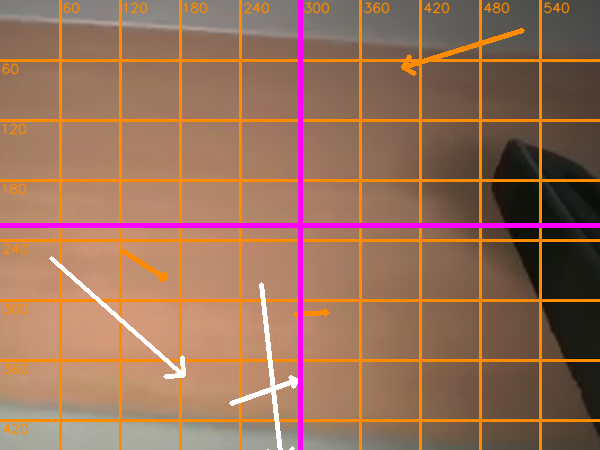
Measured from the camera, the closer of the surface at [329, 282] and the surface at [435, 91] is the surface at [329, 282].
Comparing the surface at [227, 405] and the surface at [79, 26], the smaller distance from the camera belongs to the surface at [227, 405].
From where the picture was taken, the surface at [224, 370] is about 39.3 cm away.
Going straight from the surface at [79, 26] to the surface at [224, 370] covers 56.0 cm.
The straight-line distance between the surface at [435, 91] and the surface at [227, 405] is 47.6 cm.
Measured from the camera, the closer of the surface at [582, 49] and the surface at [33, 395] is the surface at [33, 395].
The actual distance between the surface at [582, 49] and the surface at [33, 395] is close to 76.5 cm.
